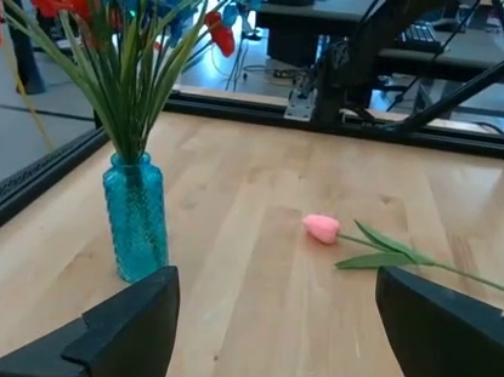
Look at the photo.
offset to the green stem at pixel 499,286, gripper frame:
Right: 27cm / down: 16cm / forward: 29cm.
